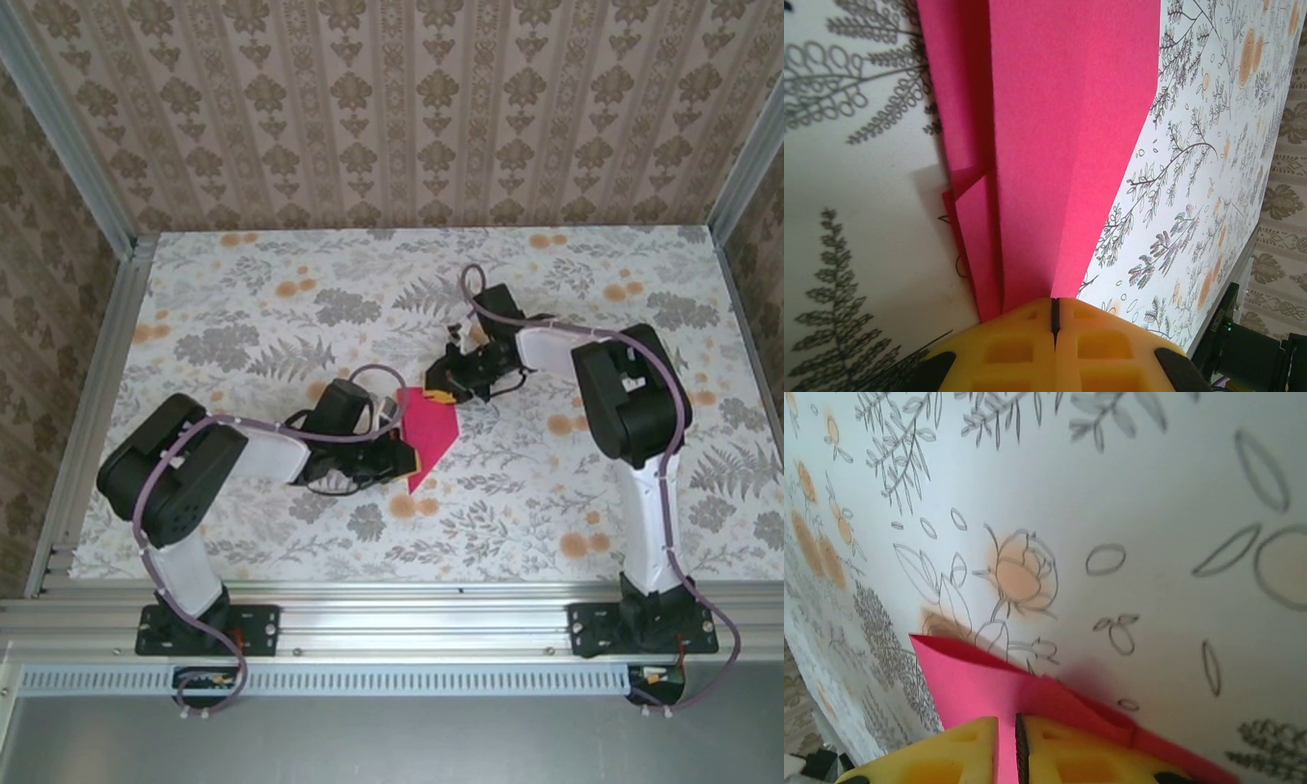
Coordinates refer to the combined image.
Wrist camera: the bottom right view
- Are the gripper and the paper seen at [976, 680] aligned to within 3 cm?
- Yes
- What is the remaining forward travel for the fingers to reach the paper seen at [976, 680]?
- Estimated 1.1 cm.
